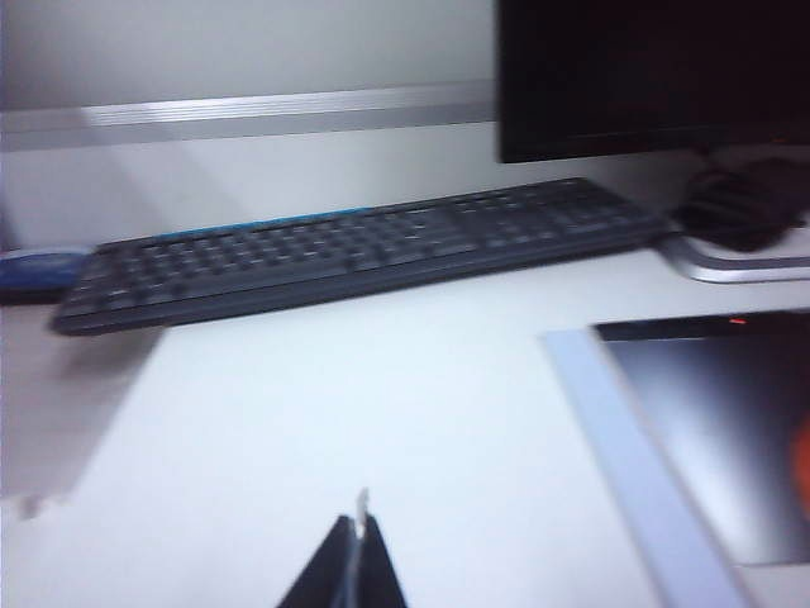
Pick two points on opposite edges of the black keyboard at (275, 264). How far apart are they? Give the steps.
Real size ~ 41.6 cm
Edge pixels: (69, 293), (650, 213)
Size in pixels = sqrt((650 - 69)**2 + (293 - 213)**2) = 586 px
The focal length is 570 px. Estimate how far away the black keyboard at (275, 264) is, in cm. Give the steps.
Distance = focal length * real size / size in pixels = 570 * 41.6 / 586 = 40.5 cm
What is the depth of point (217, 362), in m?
0.338
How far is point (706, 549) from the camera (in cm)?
21.1
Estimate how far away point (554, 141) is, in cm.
39.2
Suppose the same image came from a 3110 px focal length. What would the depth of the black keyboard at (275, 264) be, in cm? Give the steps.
Distance = focal length * real size / size in pixels = 3110 * 41.6 / 586 = 220.8 cm
